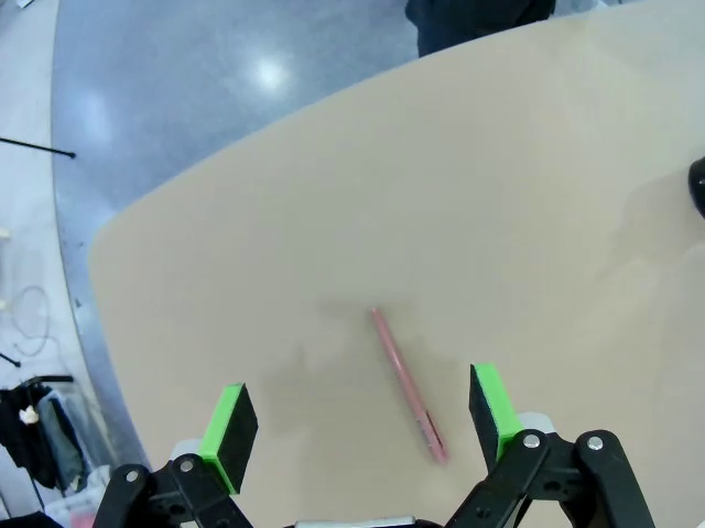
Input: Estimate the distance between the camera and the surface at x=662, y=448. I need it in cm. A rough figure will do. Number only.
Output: 28
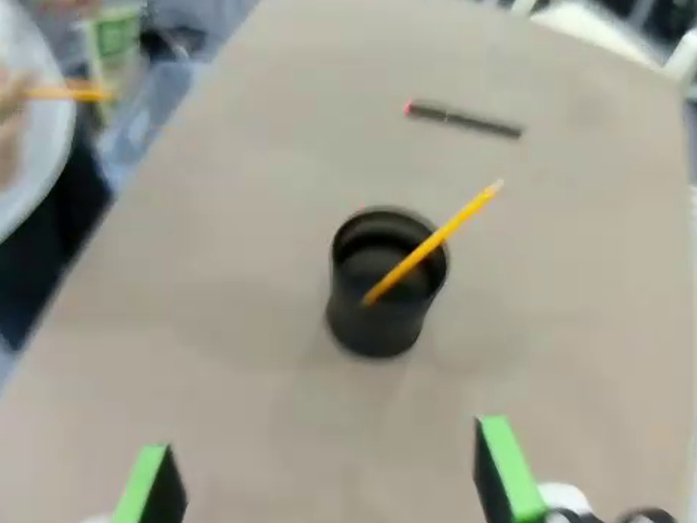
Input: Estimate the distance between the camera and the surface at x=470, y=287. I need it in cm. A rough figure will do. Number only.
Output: 48
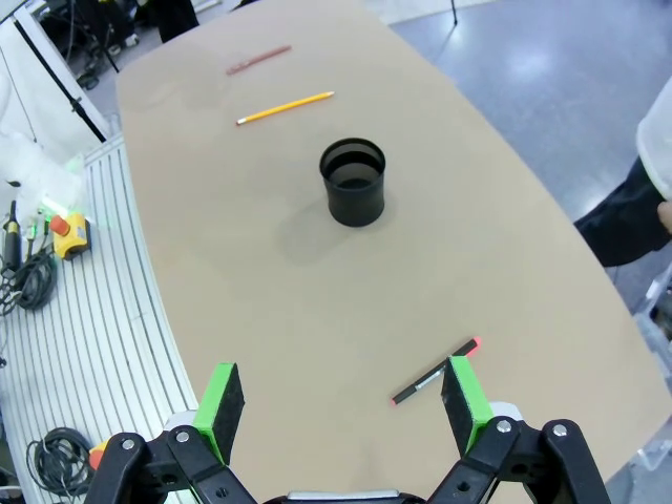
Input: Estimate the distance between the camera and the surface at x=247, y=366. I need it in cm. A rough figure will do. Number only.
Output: 48
